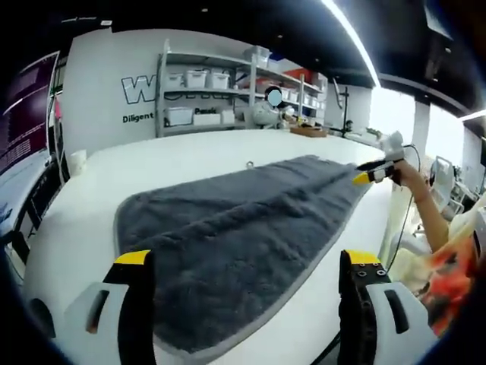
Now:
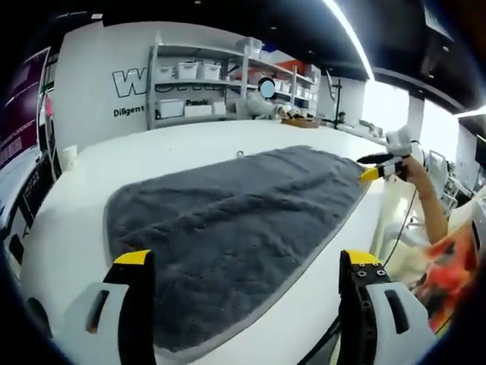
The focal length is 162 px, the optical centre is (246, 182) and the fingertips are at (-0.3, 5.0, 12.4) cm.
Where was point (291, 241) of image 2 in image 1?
[297, 246]
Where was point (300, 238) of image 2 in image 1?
[305, 243]
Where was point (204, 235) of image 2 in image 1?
[215, 242]
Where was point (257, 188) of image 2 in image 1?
[266, 197]
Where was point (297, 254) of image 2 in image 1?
[303, 257]
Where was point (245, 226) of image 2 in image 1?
[254, 233]
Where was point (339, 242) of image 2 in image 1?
[340, 246]
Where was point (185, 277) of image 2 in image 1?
[199, 282]
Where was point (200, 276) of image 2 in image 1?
[214, 281]
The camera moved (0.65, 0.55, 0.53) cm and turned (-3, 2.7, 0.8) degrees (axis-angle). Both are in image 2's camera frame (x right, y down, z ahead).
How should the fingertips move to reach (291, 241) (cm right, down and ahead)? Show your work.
Match in image 1: (297, 246)
Lens distortion: small
Without the rotation = (297, 246) rotated by (3, -2.7, -0.8) degrees = (289, 235)
Parallax in y = 235 − 241 = -6 px, too small to triangulate
Depth ≈ 18.7 cm
Right of the camera ≈ 5.8 cm
Down from the camera ≈ 7.4 cm
From the fingertips = (right, down, depth) − fingertips = (5.8, 7.4, 18.7) − (-0.3, 5.0, 12.4) = (6.1, 2.4, 6.3) cm
Would the fingertips close on that exact spot? no
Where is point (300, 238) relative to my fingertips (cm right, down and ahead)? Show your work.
Match in image 1: (305, 243)
Lens distortion: small
Without the rotation = (305, 243) rotated by (3, -2.7, -0.8) degrees = (296, 232)
Parallax in y = 232 − 238 = -6 px, too small to triangulate
Depth ≈ 19.3 cm
Right of the camera ≈ 7.2 cm
Down from the camera ≈ 7.2 cm
From the fingertips = (right, down, depth) − fingertips = (7.2, 7.2, 19.3) − (-0.3, 5.0, 12.4) = (7.5, 2.2, 6.9) cm
Would the fingertips close on that exact spot? no
